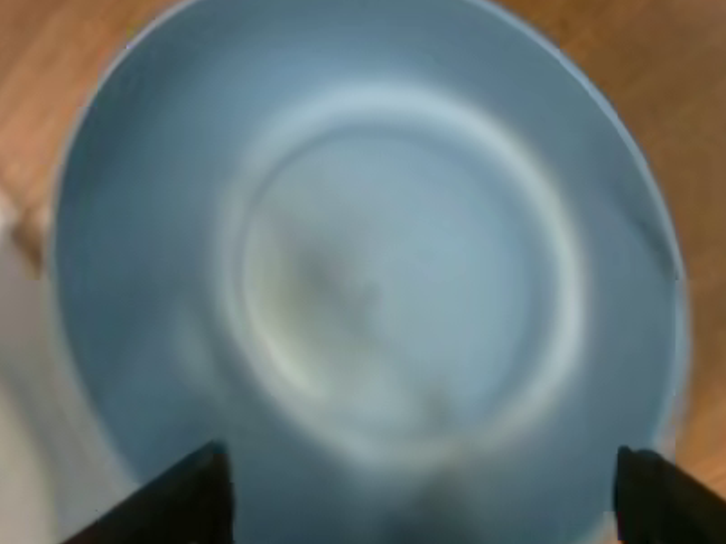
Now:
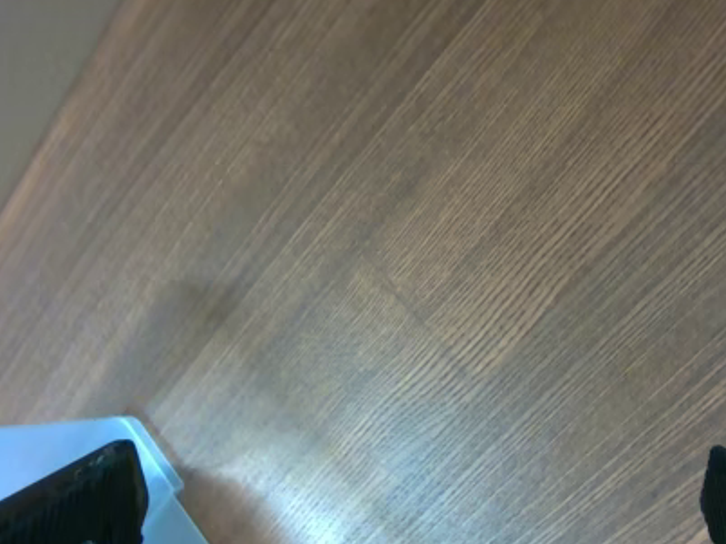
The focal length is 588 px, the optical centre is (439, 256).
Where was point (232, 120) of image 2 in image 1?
out of view
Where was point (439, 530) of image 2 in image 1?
[414, 329]
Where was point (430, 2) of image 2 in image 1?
out of view
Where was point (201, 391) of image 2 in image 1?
[48, 93]
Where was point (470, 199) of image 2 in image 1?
out of view
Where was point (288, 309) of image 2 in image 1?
out of view
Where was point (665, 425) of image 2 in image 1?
out of view
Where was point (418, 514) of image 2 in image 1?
[384, 304]
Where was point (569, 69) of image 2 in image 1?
out of view
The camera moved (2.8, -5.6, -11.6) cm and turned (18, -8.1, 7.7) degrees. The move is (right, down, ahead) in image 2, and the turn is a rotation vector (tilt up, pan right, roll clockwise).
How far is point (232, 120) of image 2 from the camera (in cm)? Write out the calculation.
In image 1: out of view, so can't triangulate
Estimated depth ≈ 38.5 cm
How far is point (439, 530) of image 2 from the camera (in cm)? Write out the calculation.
In image 1: (414, 329)
Lens distortion: small
With the camera's turn undone = (414, 329) rotated by (-18, 8.1, -7.7) degrees = (524, 529)
Disparity in x = 524 - 439 = 85 px
Pixels from centre = 524 - 439 = 85 px
Depth = (focal length * move right - pixels from centre * move ahead) / disparity = (588 * 2.8 - 85 * (-11.6)) / 85 = (1646.4 - (-986)) / 85 = 2632.4 / 85 = 31.0 cm
